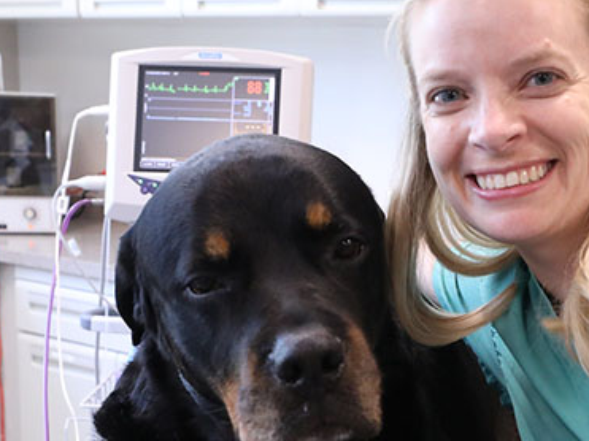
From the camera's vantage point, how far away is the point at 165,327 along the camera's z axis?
1.11 metres

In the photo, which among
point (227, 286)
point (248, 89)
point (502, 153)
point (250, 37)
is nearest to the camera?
point (502, 153)

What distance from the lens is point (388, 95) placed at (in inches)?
125

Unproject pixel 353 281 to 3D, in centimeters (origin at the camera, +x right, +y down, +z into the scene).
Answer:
(6, 7, 107)

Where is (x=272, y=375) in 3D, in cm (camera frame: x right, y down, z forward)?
(-2, 14, 93)

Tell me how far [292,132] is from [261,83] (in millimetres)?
126

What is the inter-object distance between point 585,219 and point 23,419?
111 inches

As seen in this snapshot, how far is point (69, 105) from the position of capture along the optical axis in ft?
13.3

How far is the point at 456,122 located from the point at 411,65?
0.44 feet

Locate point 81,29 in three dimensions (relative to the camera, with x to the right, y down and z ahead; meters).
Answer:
(-0.79, -0.71, 3.98)

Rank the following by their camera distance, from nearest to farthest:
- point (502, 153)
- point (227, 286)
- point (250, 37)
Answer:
point (502, 153) → point (227, 286) → point (250, 37)

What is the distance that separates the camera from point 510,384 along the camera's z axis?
1.01 metres

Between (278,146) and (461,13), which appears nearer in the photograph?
(461,13)

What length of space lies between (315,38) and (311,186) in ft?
7.73

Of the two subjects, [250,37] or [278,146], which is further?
[250,37]

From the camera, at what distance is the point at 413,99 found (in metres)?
1.04

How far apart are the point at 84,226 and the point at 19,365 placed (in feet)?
1.75

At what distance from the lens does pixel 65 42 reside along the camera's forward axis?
13.3 ft

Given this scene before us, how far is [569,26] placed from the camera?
878 millimetres

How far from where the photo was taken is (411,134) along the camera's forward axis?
1.06 meters

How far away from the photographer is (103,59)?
12.9ft

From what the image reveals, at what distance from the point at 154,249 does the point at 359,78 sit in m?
2.21
